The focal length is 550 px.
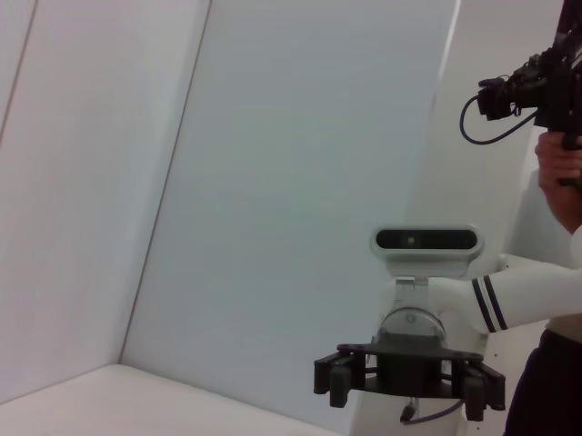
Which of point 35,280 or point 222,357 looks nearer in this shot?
point 35,280

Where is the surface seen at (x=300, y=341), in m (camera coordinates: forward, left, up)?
(0.853, -0.024, -0.186)

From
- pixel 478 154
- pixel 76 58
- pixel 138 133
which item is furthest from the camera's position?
pixel 478 154

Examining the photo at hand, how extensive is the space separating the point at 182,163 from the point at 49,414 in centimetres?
42.8

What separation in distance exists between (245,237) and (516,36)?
4.530 feet

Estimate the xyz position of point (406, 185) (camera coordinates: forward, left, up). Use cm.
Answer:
(84.3, -18.4, 5.3)

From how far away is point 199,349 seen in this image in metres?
0.881

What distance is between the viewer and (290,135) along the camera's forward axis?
0.883 metres

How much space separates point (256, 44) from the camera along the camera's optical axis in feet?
2.976

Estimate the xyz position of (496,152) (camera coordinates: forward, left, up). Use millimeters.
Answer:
(1807, -686, 222)

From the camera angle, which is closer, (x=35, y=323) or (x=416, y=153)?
(x=35, y=323)

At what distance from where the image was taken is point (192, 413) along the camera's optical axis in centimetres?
76.4

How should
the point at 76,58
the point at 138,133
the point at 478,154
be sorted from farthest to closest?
the point at 478,154 > the point at 138,133 > the point at 76,58

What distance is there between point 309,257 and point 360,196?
0.123 m

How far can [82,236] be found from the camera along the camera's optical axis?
2.369 feet

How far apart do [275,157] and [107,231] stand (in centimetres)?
28.0

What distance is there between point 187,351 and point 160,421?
179 millimetres

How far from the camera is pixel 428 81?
33.37 inches

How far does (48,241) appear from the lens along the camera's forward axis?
65.8 centimetres

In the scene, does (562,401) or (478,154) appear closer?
(562,401)

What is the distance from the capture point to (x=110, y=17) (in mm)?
678

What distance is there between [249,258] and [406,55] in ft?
1.304

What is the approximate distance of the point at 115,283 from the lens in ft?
2.747
